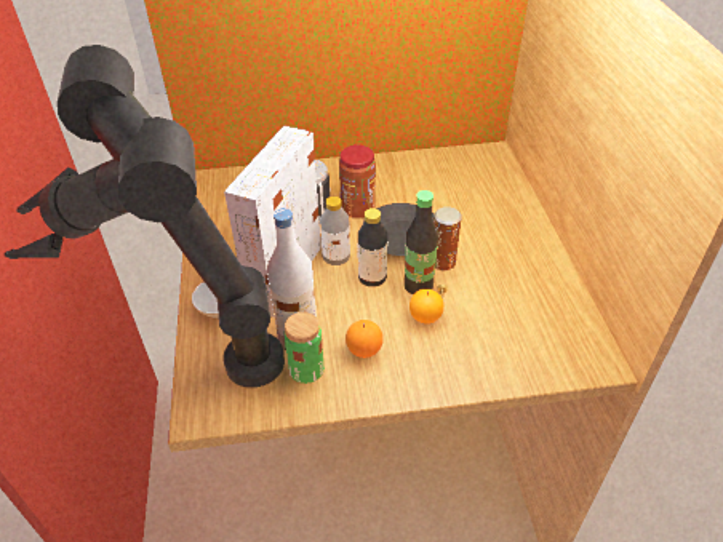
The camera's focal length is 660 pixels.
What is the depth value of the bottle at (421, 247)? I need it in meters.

1.22

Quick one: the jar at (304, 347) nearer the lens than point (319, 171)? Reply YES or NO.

YES

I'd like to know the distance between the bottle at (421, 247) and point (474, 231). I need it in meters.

0.27

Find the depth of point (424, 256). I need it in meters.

1.23

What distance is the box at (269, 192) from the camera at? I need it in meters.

1.11

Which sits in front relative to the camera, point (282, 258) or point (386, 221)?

point (282, 258)

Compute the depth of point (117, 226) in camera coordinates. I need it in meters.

2.78

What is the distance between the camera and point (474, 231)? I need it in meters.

1.45

